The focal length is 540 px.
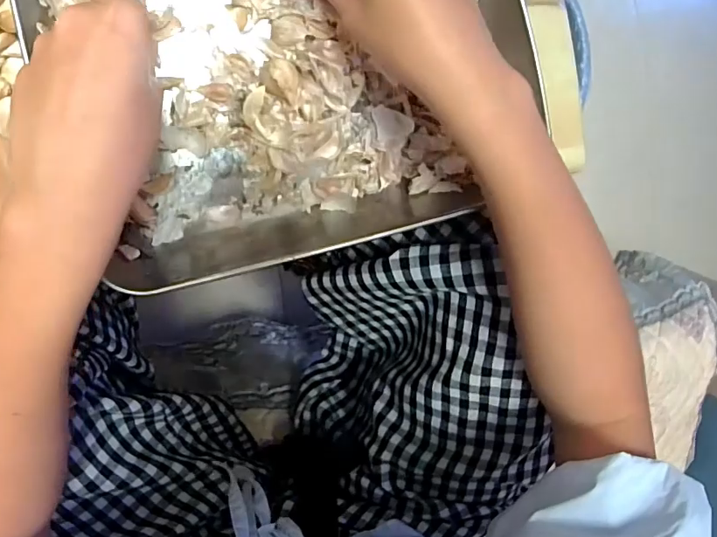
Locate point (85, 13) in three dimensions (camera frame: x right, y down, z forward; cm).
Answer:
(-9.3, -9.5, 16.2)

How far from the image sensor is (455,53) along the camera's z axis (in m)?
0.212

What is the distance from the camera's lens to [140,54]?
17.7 cm

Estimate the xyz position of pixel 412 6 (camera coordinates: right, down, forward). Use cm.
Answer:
(2.9, -10.6, 20.4)

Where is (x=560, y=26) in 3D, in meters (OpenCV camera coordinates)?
(0.151, -0.159, 0.328)

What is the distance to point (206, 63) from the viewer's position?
259mm

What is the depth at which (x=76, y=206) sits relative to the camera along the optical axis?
0.537 feet

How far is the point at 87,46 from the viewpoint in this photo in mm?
163

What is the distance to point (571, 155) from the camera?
352mm

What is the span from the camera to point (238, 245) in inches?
11.48

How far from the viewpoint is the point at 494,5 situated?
0.280m

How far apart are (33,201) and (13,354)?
6.4 cm

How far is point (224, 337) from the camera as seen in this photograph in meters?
0.618
